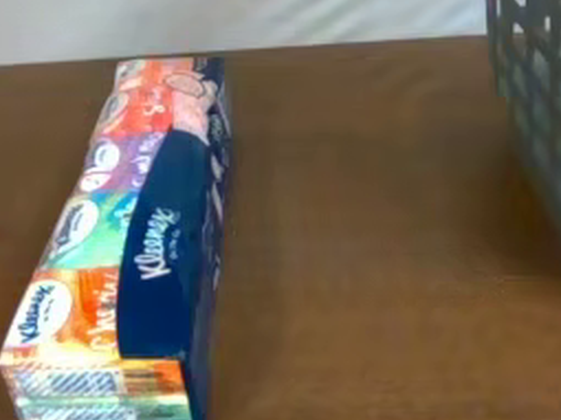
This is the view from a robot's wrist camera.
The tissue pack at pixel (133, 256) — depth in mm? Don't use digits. three hundred two millimetres
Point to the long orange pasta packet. not in view
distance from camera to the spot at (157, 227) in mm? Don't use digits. three hundred fifteen millimetres
